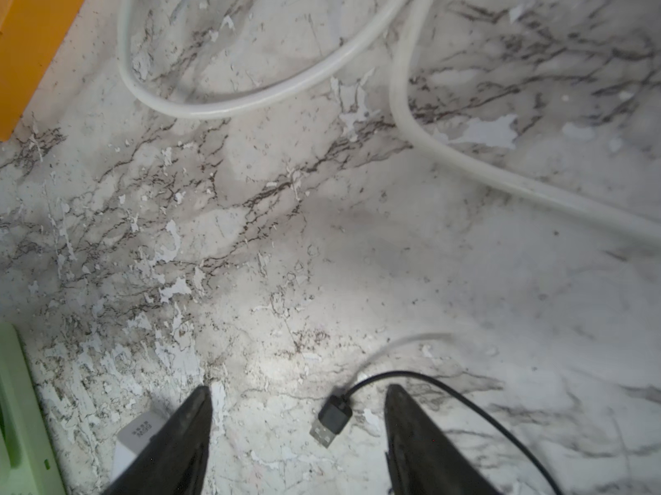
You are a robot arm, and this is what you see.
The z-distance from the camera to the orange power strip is 7 inches.
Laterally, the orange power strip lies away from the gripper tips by 7 inches left.
